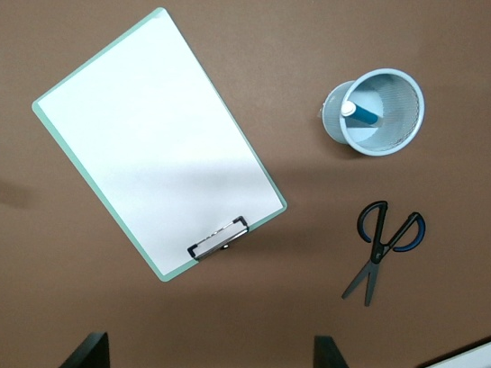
Relative to my fingertips, how far to the side is the scissors at (380, 249)? Round it.
=> About 22 centimetres to the right.
What distance separates the scissors at (380, 249) from the camera? Round it.
=> Roughly 51 centimetres from the viewpoint.
